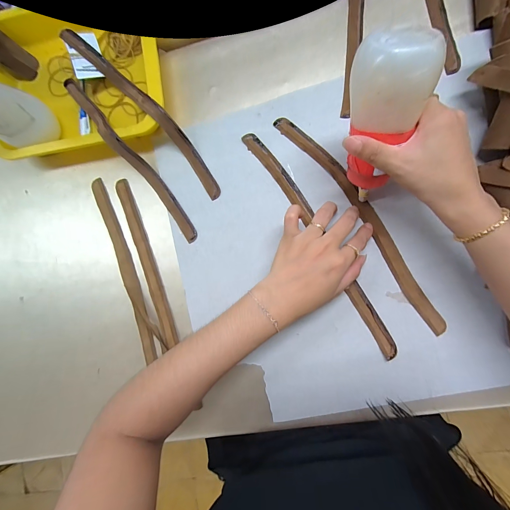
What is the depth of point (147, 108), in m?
0.339
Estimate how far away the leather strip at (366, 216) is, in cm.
32.6
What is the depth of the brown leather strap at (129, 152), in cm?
36.3
